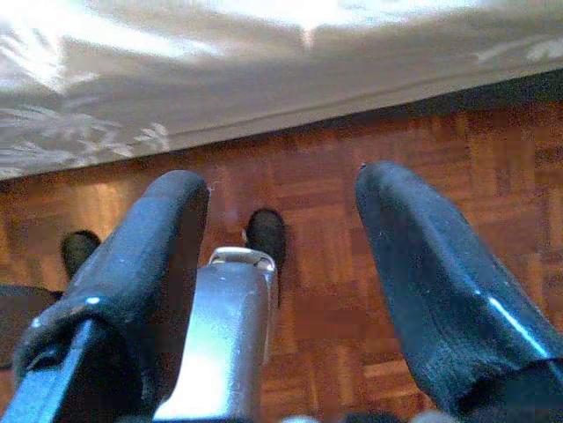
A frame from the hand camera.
<question>How far back from the lens is the point at (420, 189) (mm)?</question>
<answer>75 mm</answer>
<question>How far back from the lens is the point at (396, 303) (mm)?</question>
<answer>75 mm</answer>
<question>How far back from the lens is the point at (63, 252) (mm)?</question>
<answer>655 mm</answer>
<question>How far back from the lens is the point at (13, 99) (mm)?</question>
<answer>273 mm</answer>
<question>How far back from the lens is the point at (458, 397) (mm)?</question>
<answer>59 mm</answer>
<question>How far back from the lens is the point at (49, 248) (mm)?</question>
<answer>660 mm</answer>
<question>Now find how far the point at (63, 252) is from the point at (420, 189). I need it in mm.</question>
<answer>730 mm</answer>
